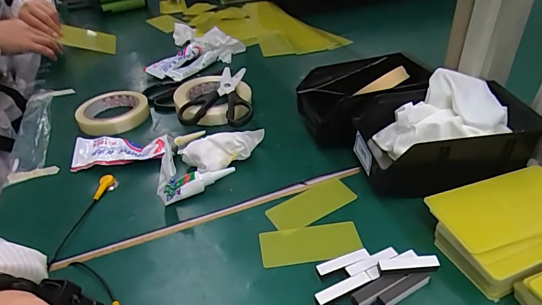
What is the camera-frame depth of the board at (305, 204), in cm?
40.6
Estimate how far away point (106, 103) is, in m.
0.58
